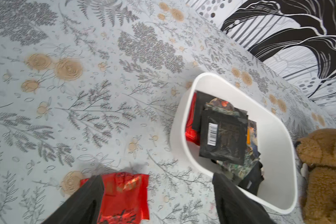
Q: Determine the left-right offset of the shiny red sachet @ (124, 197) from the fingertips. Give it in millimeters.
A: Estimate: 40 mm to the left.
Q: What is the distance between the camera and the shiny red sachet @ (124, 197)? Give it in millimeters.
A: It's about 183 mm away.
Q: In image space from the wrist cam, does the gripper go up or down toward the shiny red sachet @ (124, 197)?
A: Down, as the camera sees it.
